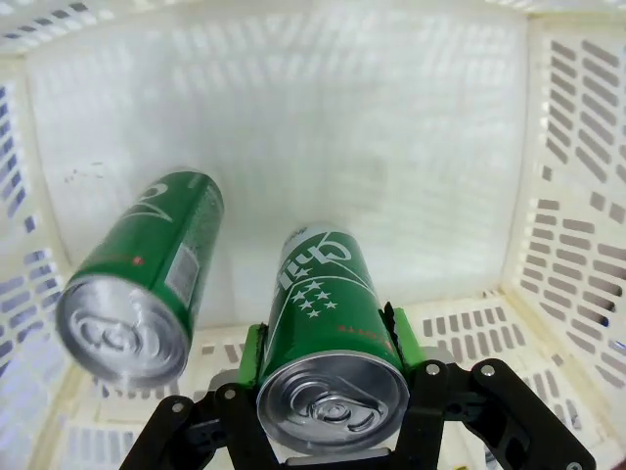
Query: The green can at pixel (x=328, y=313) is how far from the camera (centimeters)? Answer in JSON.
Result: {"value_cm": 12.2}
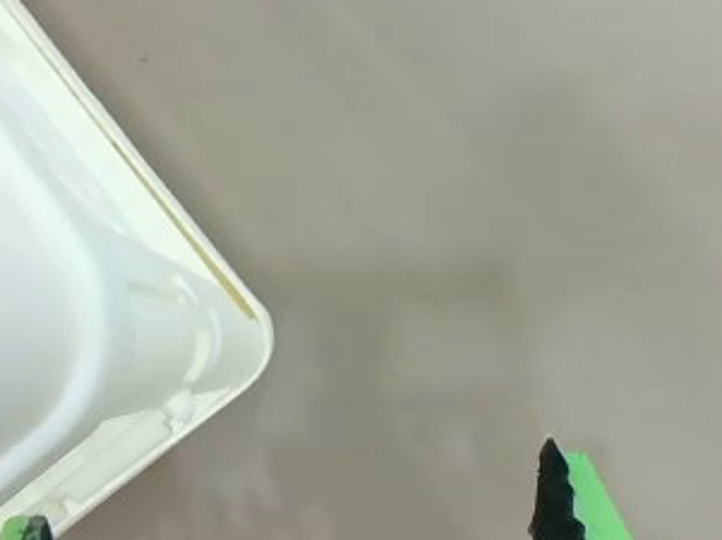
Query: The basket at pixel (x=94, y=330) is how far from the camera (centimeters)? Answer in JSON.
Result: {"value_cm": 7.7}
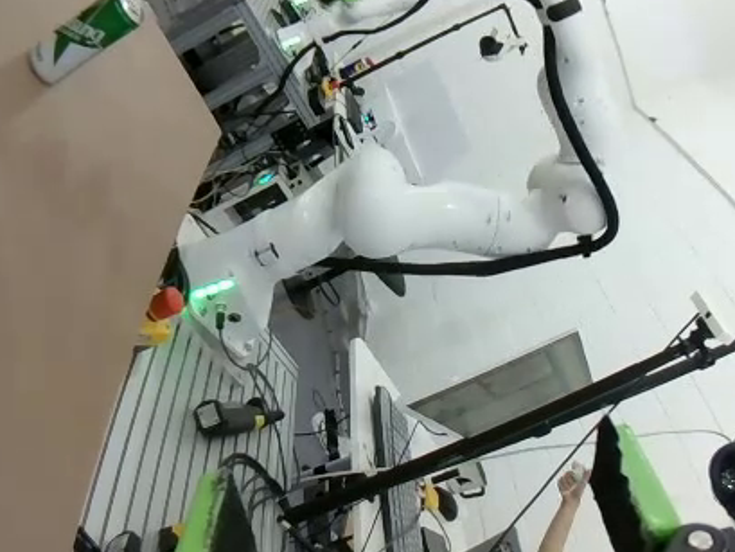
Query: The point at (x=649, y=139) is how far from the camera (centimeters)? Answer in JSON.
Result: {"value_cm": 379.8}
